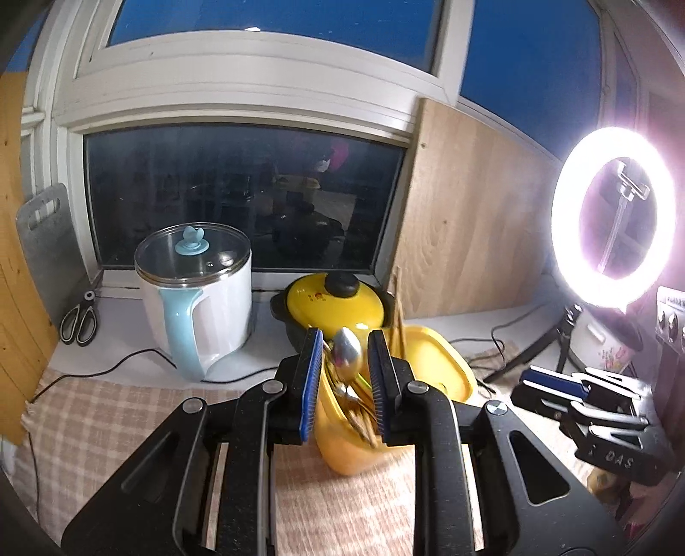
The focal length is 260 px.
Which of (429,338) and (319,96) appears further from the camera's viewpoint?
(319,96)

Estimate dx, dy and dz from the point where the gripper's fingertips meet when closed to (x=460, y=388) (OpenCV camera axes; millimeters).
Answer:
(117, 83, 94)

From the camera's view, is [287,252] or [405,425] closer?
[405,425]

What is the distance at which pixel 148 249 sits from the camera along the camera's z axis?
11.15 inches

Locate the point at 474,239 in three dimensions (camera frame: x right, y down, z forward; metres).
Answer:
(0.266, -0.064, 0.490)

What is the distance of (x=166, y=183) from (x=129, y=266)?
0.205 metres

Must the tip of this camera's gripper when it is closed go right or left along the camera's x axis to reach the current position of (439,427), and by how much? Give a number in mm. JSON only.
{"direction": "right", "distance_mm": 25}

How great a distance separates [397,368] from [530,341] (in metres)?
0.632

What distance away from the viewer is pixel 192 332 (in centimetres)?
24.4

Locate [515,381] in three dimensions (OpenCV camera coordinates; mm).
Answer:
(332, 214, 397)

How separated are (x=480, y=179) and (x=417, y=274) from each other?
0.224m

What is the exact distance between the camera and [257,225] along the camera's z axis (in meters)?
0.474

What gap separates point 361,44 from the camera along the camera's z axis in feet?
1.020

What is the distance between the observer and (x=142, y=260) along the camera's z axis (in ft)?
0.856

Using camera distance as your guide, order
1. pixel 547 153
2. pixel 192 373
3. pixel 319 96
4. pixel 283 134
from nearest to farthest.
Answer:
1. pixel 192 373
2. pixel 319 96
3. pixel 283 134
4. pixel 547 153

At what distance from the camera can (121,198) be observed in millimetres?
351

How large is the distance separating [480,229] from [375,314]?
0.297 meters

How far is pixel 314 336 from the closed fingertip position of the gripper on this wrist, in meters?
0.025

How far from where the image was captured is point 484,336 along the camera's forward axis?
51.3 cm

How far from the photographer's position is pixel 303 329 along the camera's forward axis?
33.9 cm

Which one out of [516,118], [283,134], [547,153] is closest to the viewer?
[283,134]

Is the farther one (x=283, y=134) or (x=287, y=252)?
(x=287, y=252)

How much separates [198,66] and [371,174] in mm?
365

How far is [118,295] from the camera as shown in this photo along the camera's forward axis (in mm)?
381

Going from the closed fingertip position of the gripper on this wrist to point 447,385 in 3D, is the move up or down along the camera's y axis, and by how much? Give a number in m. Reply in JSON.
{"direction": "down", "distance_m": 0.086}

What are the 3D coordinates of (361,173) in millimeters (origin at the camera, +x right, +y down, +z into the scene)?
(34, -184, 475)

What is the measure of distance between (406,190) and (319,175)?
160 mm
